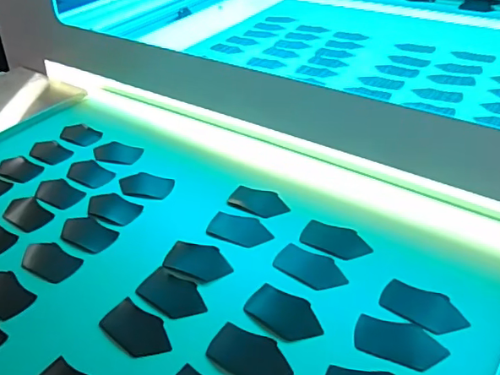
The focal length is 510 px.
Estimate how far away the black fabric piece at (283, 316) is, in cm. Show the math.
Edges: (254, 293), (320, 335)
Physical span ≈ 13.0 cm
Span in pixels = sqrt((320 - 254)^2 + (335 - 293)^2) = 78 px
Distance = focal length * physical span / span in pixels = 510 * 13.0 / 78 = 85.0 cm
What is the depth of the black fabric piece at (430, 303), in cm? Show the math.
Edges: (386, 285), (467, 327)
Physical span ≈ 15.0 cm
Span in pixels = sqrt((467 - 386)^2 + (327 - 285)^2) = 91 px
Distance = focal length * physical span / span in pixels = 510 * 15.0 / 91 = 84.1 cm
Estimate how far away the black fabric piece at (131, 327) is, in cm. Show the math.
Edges: (115, 306), (168, 352)
Physical span ≈ 11.4 cm
Span in pixels = sqrt((168 - 115)^2 + (352 - 306)^2) = 70 px
Distance = focal length * physical span / span in pixels = 510 * 11.4 / 70 = 83.1 cm
